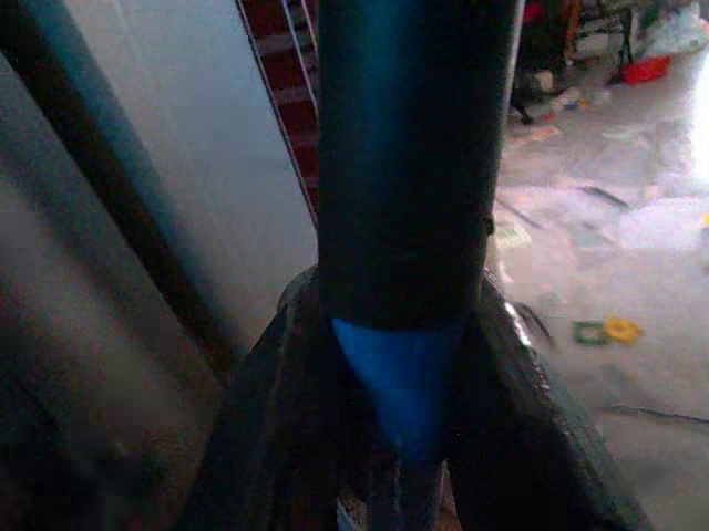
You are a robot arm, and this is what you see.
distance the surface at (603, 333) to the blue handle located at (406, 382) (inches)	46.1
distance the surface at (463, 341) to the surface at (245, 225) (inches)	23.9
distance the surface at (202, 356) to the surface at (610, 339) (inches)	35.6
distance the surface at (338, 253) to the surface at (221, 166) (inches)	22.6
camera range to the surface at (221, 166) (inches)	23.5
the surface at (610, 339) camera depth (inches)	41.4
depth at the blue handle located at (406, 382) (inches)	2.6
